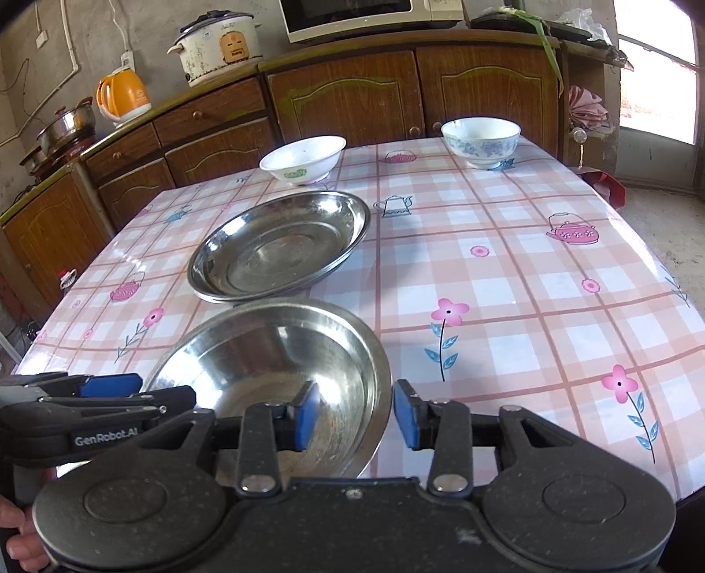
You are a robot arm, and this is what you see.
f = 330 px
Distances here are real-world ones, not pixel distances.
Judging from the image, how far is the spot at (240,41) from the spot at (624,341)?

1163mm

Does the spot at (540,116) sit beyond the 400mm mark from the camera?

yes

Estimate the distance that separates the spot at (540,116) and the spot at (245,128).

801mm

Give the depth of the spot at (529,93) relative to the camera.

612mm

